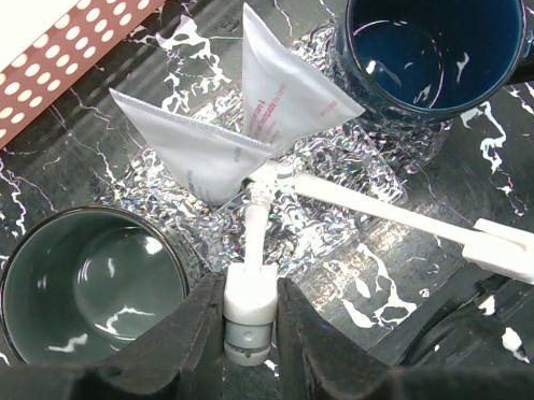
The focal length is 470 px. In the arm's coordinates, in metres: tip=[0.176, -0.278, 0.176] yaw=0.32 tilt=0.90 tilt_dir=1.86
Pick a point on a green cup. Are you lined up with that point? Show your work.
Green cup: pixel (93, 283)
Where the gripper would land if lowered straight down: (250, 286)
Gap right in the picture ≈ -0.099 m
Gap up in the picture ≈ -0.013 m
Picture right, in the arm's axes = (cos(yaw), sin(yaw)) = (cos(0.32), sin(0.32)) = (0.949, 0.315)
Picture up, in the arm's axes = (-sin(yaw), cos(yaw)) = (-0.315, 0.949)
Move = gap right * picture right + gap up * picture up = -0.099 * (0.949, 0.315) + (-0.013) * (-0.315, 0.949) = (-0.090, -0.044) m
New position = tip + move = (0.176, -0.278) + (-0.090, -0.044) = (0.086, -0.322) m
Length of the move = sqrt((-0.090)^2 + (-0.044)^2) = 0.100 m
Lined up (within 0.02 m)? 0.100 >= 0.02, so no
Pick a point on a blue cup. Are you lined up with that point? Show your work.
Blue cup: pixel (435, 43)
Where the gripper would land if lowered straight down: (250, 286)
Gap right in the picture ≈ 0.123 m
Gap up in the picture ≈ 0.143 m
Picture right, in the arm's axes = (cos(yaw), sin(yaw)) = (cos(0.32), sin(0.32)) = (0.949, 0.315)
Picture up, in the arm's axes = (-sin(yaw), cos(yaw)) = (-0.315, 0.949)
Move = gap right * picture right + gap up * picture up = 0.123 * (0.949, 0.315) + 0.143 * (-0.315, 0.949) = (0.072, 0.174) m
New position = tip + move = (0.176, -0.278) + (0.072, 0.174) = (0.248, -0.104) m
Length of the move = sqrt(0.072^2 + 0.174^2) = 0.188 m
Lined up (within 0.02 m)? 0.188 >= 0.02, so no
